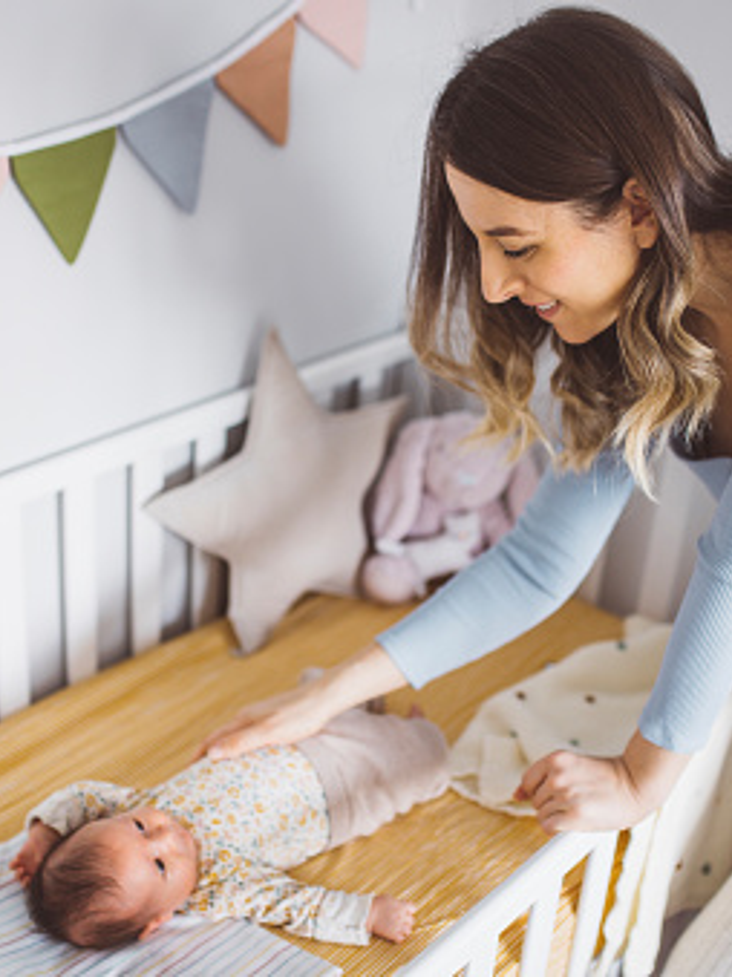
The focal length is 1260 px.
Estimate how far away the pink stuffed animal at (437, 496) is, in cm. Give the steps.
Edge pixels: (479, 416), (366, 598)
Actual span ≈ 31.0 cm
Span in the image = sqrt((479 - 366)^2 + (598 - 416)^2) = 214 px
Depth = focal length * actual span / span in the image = 1260 * 31.0 / 214 = 182.5 cm
